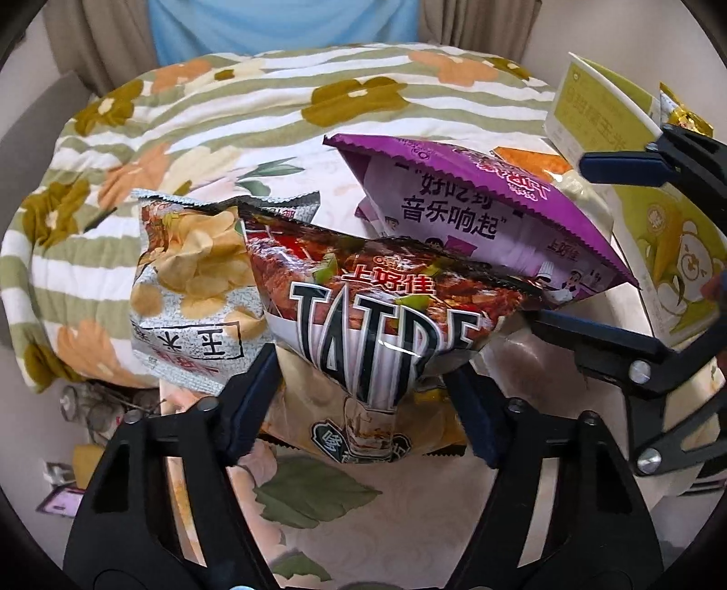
Operator: Could you work out the distance between the table near <318, 495> and pixel <166, 408>? Round it. Answer in a sentence.
Robot: From the table near <318, 495> to pixel <166, 408> it is 11 centimeters.
Operator: Point to a glossy purple bag.
Robot: <477, 213>
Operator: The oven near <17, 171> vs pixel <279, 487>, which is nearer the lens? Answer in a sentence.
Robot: No oven in view, so I can't say.
Operator: Would you say the silver-grey chip bag lies more than 7.6 centimeters from where the camera is?
Robot: Yep.
